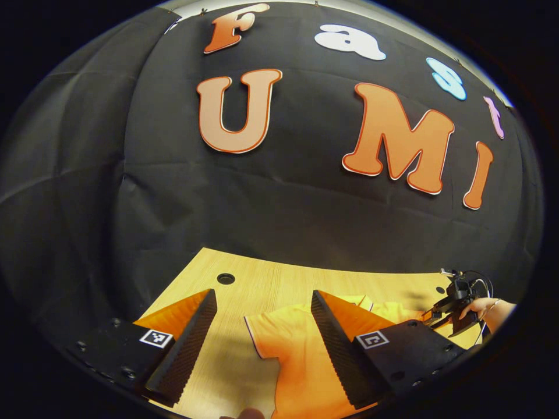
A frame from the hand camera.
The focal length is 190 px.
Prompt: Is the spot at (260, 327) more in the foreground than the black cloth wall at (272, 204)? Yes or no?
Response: Yes.

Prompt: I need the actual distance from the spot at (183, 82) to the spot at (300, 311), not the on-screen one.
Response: Estimated: 869 mm.

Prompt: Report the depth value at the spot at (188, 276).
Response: It's roughly 479 mm from the lens.

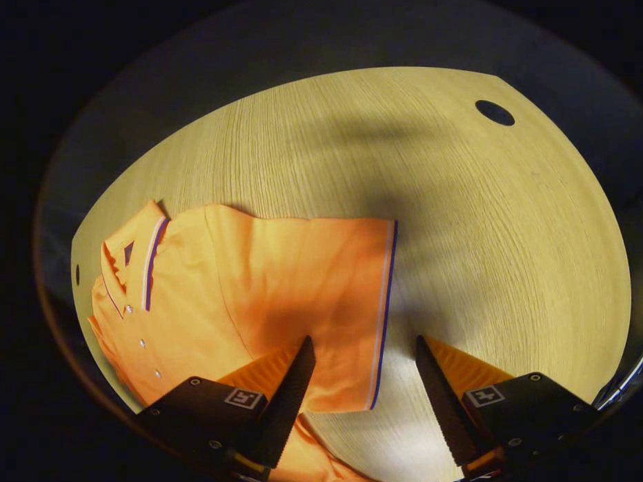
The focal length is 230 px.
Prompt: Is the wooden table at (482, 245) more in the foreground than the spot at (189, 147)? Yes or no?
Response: Yes.

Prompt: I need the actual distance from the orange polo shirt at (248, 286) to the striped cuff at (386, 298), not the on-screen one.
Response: Estimated: 94 mm.

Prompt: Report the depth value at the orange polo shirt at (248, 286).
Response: It's roughly 148 mm from the lens.

